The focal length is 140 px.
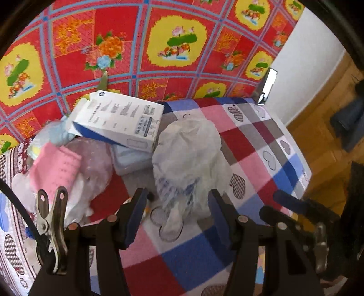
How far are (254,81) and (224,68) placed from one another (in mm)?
168

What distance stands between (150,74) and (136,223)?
0.809ft

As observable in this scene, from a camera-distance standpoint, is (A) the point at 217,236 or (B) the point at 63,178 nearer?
(B) the point at 63,178

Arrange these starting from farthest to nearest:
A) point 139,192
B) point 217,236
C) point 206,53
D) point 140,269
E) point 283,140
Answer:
point 283,140, point 206,53, point 217,236, point 140,269, point 139,192

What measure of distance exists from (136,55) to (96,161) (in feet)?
0.590

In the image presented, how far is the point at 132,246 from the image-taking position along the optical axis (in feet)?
0.510

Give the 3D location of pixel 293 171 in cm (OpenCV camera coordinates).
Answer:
(35.7, 4.8, 31.1)

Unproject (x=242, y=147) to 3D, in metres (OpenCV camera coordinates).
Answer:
(0.150, -0.018, 0.292)

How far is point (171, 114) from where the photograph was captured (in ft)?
0.939

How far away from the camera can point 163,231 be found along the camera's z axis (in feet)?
0.581

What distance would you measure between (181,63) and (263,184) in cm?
30.6

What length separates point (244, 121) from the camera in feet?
1.121

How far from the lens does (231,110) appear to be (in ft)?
1.147

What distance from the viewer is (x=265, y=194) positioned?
0.247 meters

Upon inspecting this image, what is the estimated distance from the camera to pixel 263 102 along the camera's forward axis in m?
0.443

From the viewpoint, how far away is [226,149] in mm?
277

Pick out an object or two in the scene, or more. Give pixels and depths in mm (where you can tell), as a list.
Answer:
- crumpled white plastic bag (189,155): 174 mm
- checked blanket (262,141): 324 mm
- upright red-and-yellow flowered cloth (182,46): 197 mm
- pale blue flat packet (129,162): 196 mm
- white printed carton (118,120)

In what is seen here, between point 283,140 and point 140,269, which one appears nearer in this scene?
point 140,269
